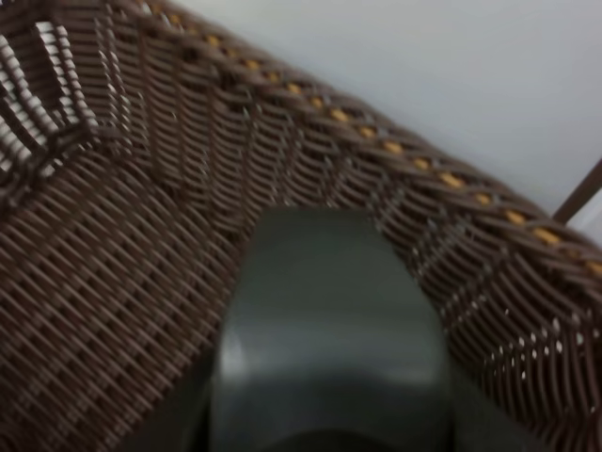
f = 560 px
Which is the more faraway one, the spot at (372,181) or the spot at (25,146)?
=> spot at (25,146)
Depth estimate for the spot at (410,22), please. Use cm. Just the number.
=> 23.5
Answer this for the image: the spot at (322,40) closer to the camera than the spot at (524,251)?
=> No.
